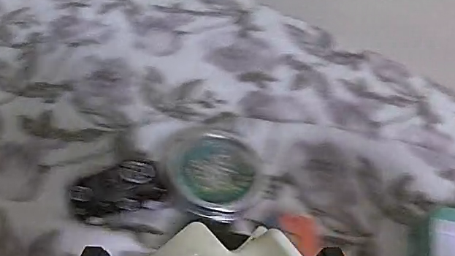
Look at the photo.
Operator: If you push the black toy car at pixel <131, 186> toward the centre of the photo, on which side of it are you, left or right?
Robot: Left.
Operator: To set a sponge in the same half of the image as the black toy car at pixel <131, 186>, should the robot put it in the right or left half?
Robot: Left.
